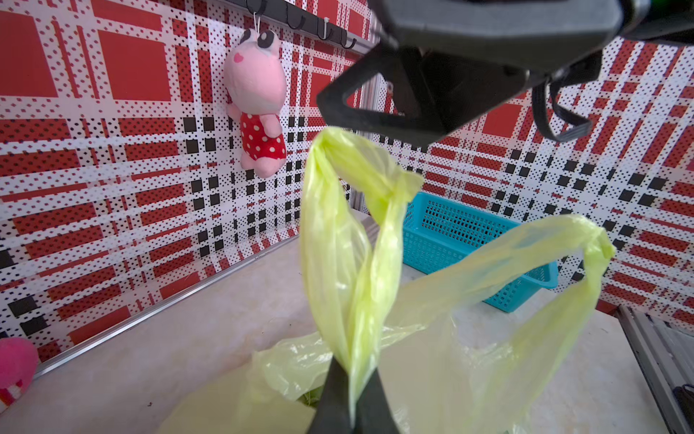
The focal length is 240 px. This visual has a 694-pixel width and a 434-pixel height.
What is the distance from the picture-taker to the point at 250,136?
0.41m

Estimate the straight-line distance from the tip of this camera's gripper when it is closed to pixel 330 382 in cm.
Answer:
2.5

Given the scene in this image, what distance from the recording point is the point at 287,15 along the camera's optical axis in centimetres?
41.8

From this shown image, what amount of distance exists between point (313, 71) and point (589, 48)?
0.57m

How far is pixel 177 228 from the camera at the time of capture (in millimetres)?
443

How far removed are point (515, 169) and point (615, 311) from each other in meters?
0.39

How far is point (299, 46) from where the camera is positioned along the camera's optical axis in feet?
1.67

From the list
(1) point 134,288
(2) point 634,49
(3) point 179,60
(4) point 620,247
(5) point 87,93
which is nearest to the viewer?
(5) point 87,93

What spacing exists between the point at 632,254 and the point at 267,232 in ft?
2.75

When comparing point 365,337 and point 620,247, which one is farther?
point 620,247

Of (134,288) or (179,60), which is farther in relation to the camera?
(134,288)

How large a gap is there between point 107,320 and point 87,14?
401mm

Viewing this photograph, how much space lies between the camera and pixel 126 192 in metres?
0.36

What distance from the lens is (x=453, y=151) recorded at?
0.68 metres

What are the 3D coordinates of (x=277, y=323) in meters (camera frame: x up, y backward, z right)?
(-0.173, -0.412, -0.124)

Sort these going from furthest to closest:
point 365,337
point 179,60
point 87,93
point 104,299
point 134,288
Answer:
1. point 134,288
2. point 104,299
3. point 179,60
4. point 87,93
5. point 365,337

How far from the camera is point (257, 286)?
0.48m

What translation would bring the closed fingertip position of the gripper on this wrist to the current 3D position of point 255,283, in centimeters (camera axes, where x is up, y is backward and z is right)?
(-7.8, -39.3, -19.1)

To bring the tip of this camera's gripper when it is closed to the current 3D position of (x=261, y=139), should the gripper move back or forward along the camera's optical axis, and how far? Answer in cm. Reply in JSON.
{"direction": "forward", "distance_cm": 30.9}

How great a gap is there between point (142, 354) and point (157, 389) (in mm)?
63

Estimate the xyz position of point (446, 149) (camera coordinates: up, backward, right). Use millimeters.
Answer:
(170, -686, 269)

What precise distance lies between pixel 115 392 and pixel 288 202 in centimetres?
44.8

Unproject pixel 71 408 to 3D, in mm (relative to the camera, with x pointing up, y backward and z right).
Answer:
(-209, -281, -323)

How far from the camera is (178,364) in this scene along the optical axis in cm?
33.8

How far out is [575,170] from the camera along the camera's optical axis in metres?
0.55

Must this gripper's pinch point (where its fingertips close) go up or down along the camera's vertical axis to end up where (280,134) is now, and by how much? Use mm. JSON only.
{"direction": "up", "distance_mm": 172}

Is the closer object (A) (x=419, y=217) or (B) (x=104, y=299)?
(B) (x=104, y=299)
